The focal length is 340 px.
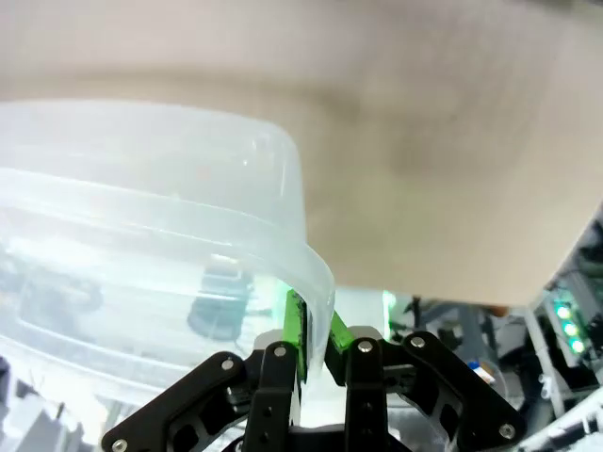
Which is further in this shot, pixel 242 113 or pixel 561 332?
pixel 561 332

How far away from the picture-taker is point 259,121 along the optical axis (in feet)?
0.751

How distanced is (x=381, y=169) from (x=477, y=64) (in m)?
0.105

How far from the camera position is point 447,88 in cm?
20.0

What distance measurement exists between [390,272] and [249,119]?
18.6 centimetres

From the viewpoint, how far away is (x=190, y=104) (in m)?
0.223

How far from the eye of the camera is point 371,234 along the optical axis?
0.283 metres

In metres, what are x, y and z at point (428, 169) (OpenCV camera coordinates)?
(0.094, -0.047, 0.240)

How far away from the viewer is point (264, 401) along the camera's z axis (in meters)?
0.084

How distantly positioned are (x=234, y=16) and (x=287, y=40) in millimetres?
39

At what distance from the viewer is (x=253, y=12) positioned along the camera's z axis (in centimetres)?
18.1

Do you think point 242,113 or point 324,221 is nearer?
point 242,113

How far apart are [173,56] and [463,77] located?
197 millimetres

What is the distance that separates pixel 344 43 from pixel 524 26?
12.7cm

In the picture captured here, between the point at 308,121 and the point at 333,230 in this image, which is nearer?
the point at 308,121

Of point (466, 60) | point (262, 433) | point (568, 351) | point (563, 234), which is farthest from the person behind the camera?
point (568, 351)

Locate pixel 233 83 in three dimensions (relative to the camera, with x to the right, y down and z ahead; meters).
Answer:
(-0.047, -0.101, 0.213)

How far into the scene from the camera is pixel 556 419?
917mm

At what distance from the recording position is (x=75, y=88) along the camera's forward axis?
216 millimetres

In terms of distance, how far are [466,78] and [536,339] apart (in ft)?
5.043

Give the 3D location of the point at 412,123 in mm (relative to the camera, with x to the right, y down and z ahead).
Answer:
(76, -75, 220)

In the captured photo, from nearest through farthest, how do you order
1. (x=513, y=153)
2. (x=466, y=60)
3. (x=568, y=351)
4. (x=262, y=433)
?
1. (x=262, y=433)
2. (x=466, y=60)
3. (x=513, y=153)
4. (x=568, y=351)

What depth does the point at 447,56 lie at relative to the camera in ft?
0.614
